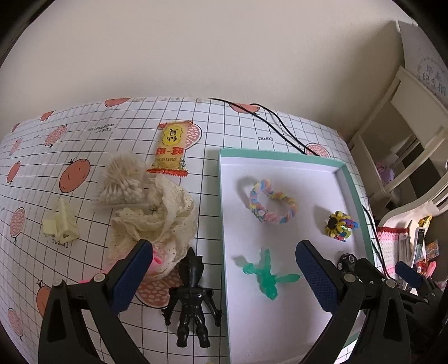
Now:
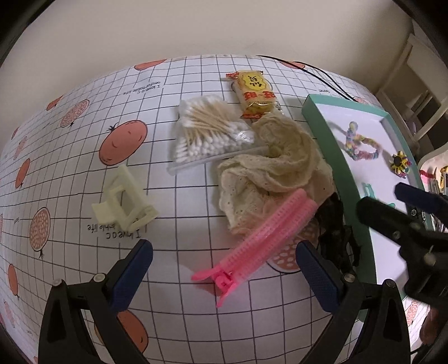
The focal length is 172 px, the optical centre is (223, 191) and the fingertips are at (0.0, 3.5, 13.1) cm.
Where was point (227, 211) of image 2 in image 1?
[109, 247]
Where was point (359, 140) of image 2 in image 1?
[278, 198]
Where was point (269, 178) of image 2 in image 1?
[135, 231]
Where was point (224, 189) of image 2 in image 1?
[112, 230]
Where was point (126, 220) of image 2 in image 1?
[57, 236]
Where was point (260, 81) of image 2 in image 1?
[177, 135]
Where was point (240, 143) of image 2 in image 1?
[130, 198]
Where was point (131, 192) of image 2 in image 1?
[61, 219]
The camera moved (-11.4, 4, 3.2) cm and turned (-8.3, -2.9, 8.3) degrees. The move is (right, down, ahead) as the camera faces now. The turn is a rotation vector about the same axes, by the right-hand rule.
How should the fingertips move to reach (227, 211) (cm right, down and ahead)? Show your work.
Match in image 1: (109, 247)
Lens distortion: too large to triangulate
Depth ≈ 13.9 cm
Right of the camera = (x - centre x) * depth / focal length = (227 - 223) * 13.9 / 172 = 0.3 cm
Down from the camera = (y - centre y) * depth / focal length = (211 - 191) * 13.9 / 172 = 1.6 cm
Offset = (right, down, depth) - fingertips = (0.3, 1.6, 13.9) - (0.0, 3.5, 13.1) = (0.3, -1.9, 0.8) cm
Would the fingertips close on that exact spot? maybe
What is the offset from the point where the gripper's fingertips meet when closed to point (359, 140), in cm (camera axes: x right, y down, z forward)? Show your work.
Match in image 1: (278, 198)
Lens distortion: too large to triangulate
Depth ≈ 18.3 cm
Right of the camera ≈ 19.6 cm
Down from the camera ≈ -7.4 cm
Offset = (right, down, depth) - fingertips = (19.6, -7.4, 18.3) - (0.0, 3.5, 13.1) = (19.6, -10.9, 5.2) cm
Would the fingertips close on that exact spot? no
